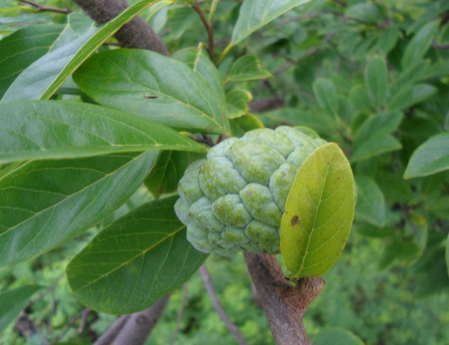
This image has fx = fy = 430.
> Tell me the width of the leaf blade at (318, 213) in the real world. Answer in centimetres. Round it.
3 centimetres
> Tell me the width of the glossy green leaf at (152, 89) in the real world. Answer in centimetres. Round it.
3 centimetres
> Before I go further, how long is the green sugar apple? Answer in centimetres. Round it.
7 centimetres
